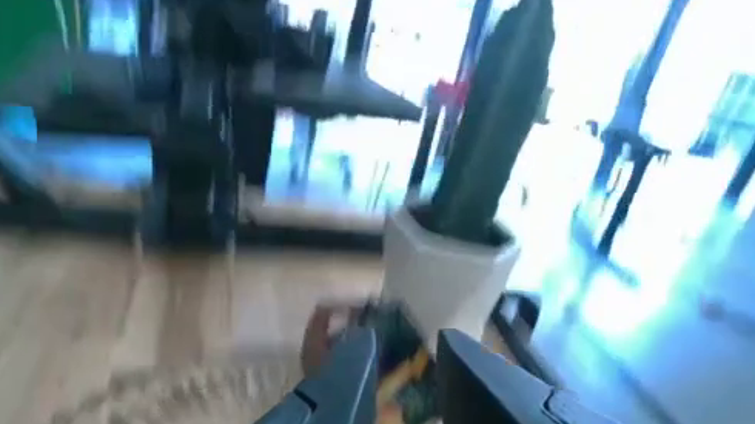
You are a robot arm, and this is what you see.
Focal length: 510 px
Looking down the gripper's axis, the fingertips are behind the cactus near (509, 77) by 0.37 m.
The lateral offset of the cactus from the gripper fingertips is 0.11 m right.
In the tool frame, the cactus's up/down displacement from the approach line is 0.05 m up.
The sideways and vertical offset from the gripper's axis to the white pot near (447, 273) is 0.06 m right and 0.12 m down.
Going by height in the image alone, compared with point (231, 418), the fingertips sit higher.
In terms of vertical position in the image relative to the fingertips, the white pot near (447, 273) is further up.
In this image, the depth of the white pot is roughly 0.48 m.
